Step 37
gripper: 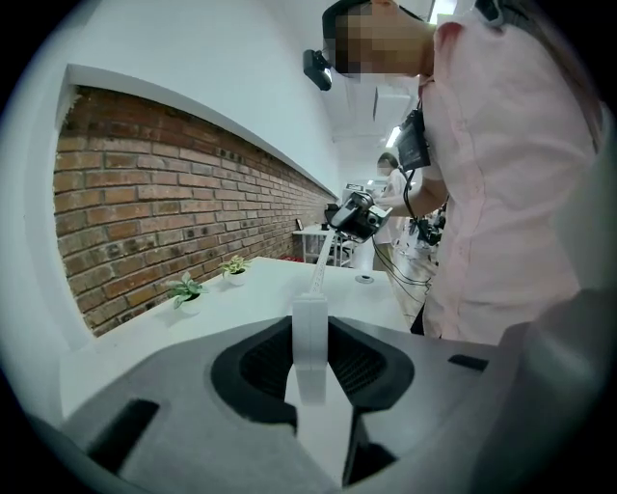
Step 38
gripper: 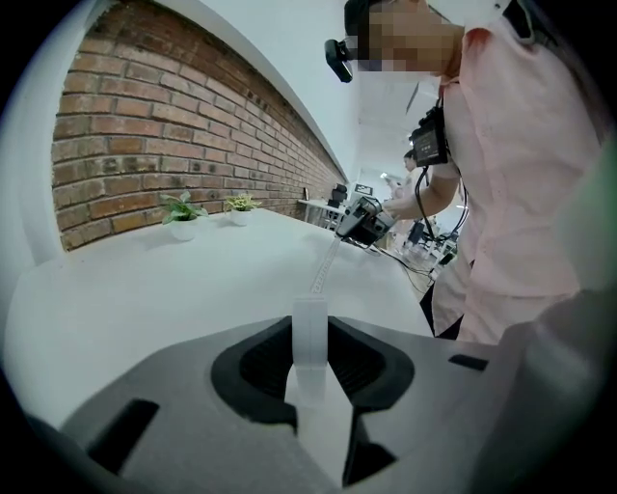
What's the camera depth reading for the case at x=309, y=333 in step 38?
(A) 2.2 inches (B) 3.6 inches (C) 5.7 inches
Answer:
B
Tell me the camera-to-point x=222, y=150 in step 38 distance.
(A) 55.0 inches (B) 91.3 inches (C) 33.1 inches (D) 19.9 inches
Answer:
D
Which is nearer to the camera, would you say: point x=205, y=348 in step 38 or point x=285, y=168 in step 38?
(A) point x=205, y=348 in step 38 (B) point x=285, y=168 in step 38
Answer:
A
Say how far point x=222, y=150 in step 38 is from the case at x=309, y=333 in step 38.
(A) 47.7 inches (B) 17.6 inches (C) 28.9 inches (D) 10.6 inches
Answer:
C
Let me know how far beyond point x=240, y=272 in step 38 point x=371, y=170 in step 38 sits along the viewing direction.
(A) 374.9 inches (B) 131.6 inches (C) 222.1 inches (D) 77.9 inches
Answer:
B
